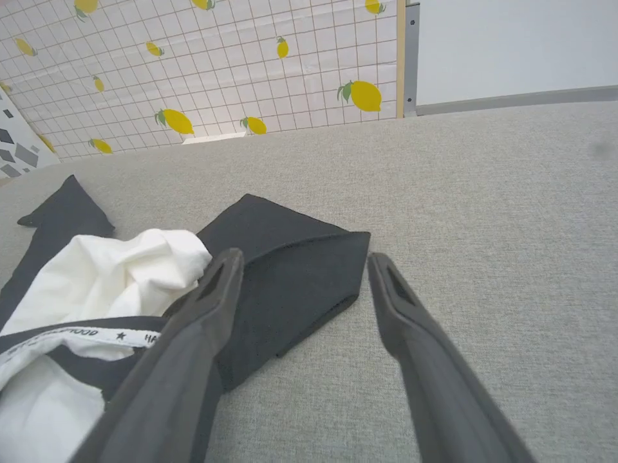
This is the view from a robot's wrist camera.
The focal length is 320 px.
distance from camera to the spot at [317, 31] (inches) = 31
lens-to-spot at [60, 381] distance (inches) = 6
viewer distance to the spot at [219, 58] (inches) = 33
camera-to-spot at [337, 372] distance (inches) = 8
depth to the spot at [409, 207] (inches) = 11
